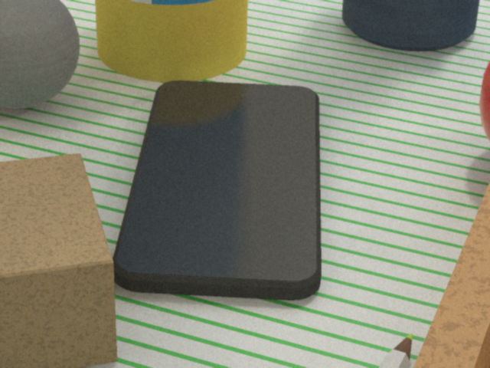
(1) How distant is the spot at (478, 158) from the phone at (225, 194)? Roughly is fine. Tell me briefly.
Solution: Best guess: 119 millimeters.
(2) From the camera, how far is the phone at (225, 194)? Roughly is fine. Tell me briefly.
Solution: 444 millimeters, roughly.
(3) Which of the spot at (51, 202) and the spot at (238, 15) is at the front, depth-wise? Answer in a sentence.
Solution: That would be the spot at (51, 202).
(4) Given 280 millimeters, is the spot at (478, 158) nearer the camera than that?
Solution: no
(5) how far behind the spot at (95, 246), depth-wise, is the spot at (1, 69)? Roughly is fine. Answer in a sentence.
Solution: The spot at (1, 69) is 129 millimeters farther back.
